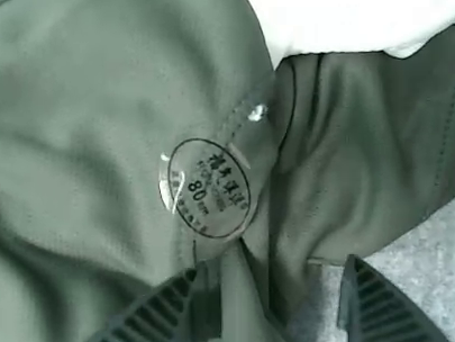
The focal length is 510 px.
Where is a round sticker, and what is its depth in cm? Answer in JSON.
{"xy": [209, 189], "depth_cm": 14.3}
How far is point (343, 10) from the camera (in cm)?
15.9
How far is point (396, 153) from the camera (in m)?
0.17
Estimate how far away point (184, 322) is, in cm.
10.6
